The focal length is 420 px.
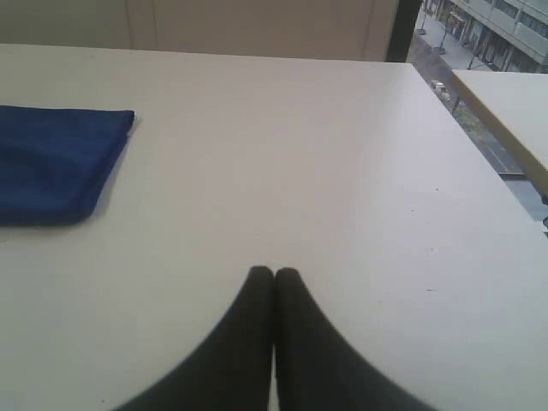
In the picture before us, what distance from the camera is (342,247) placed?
351mm

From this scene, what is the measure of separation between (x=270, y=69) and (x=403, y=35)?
0.560 metres

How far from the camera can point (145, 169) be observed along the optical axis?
0.423 m

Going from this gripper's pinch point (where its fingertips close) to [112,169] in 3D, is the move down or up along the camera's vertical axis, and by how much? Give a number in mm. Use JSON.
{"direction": "up", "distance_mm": 49}

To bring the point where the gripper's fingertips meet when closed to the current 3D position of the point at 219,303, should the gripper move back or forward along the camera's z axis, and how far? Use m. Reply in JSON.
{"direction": "forward", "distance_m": 0.179}

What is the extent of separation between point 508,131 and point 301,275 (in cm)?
40.0

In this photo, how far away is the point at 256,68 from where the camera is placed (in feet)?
2.148

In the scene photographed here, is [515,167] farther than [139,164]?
Yes

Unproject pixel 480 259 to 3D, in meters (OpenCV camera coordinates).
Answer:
(0.171, 0.059, 0.350)

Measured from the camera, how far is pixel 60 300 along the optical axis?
294 mm

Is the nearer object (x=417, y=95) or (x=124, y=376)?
(x=124, y=376)

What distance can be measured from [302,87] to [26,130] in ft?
1.152

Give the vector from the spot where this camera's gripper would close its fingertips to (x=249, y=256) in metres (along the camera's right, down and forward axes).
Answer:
(-0.018, 0.023, 0.216)

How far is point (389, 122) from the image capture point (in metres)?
0.537

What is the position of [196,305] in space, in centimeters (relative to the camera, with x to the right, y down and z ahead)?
(-5.4, 8.3, 29.7)

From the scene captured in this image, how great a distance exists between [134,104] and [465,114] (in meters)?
0.508

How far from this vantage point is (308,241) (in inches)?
13.92

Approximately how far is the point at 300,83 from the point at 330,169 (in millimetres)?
220

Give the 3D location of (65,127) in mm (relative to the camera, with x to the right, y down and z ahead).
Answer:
(-226, -65, 463)

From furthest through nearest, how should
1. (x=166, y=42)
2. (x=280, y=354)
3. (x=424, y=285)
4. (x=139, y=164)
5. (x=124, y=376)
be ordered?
1. (x=166, y=42)
2. (x=139, y=164)
3. (x=424, y=285)
4. (x=124, y=376)
5. (x=280, y=354)

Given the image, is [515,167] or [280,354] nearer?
[280,354]

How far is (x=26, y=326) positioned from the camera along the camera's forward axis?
27.6 cm

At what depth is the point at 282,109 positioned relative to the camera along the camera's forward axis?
1.798 ft

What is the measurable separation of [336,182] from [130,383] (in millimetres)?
257

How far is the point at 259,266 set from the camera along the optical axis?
0.325m

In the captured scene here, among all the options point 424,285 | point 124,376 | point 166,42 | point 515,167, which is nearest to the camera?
point 124,376

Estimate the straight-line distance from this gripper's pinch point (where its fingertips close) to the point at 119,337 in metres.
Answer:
0.194
